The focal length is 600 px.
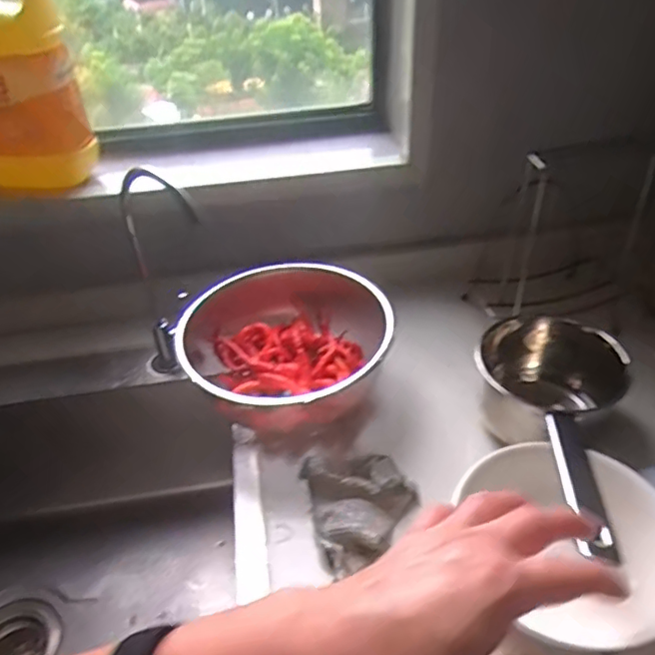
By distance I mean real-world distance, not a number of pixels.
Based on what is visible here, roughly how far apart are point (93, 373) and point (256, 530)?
284 millimetres

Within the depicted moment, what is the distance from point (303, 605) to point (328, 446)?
0.355 metres

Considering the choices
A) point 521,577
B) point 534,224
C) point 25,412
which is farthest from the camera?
point 25,412

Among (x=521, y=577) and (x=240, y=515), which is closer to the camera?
(x=521, y=577)

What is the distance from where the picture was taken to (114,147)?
688 mm

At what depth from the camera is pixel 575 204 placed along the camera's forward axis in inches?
28.23

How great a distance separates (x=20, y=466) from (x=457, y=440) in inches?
20.43

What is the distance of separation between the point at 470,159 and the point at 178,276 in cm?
37.3

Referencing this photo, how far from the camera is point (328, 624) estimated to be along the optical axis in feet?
0.776

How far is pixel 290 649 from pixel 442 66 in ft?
1.999

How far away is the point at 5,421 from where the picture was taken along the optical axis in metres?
0.669

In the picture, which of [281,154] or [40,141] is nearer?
[40,141]

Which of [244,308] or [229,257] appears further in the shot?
[229,257]

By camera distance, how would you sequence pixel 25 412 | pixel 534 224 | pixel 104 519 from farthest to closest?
pixel 104 519 → pixel 25 412 → pixel 534 224

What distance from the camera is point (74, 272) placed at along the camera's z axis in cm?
78.8

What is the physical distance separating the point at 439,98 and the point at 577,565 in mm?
552

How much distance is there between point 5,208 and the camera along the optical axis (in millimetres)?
662

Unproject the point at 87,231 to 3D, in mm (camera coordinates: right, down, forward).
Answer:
(-281, -113, 705)

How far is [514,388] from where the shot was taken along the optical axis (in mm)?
617

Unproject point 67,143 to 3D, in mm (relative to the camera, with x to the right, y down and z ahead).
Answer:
(-282, -199, 651)

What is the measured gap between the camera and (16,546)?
72.8 centimetres

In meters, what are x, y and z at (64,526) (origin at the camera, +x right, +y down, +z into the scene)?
(-0.323, 0.245, 0.739)

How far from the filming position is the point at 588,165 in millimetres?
703
